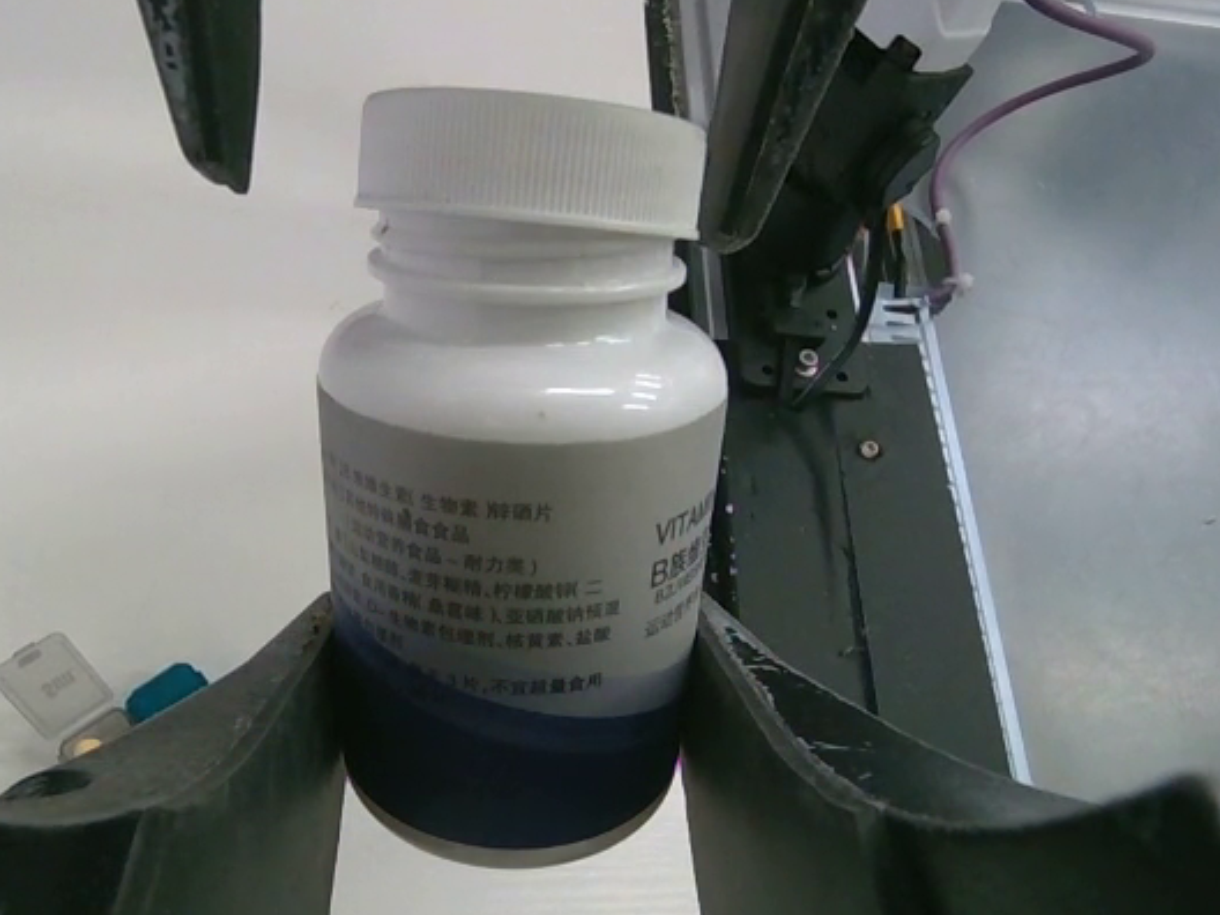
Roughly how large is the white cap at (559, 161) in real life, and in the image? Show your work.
Physical size ≈ 3.7 cm
Edge pixels: (360, 144), (701, 174)
Size in pixels = √((701 − 360)² + (174 − 144)²) = 342 px
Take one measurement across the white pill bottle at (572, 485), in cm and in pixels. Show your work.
Physical size ≈ 4.7 cm
Edge pixels: (323, 458), (712, 501)
Size in pixels = √((712 − 323)² + (501 − 458)²) = 391 px
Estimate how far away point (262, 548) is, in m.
0.400
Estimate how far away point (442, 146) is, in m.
0.089
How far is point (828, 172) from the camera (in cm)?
40.4
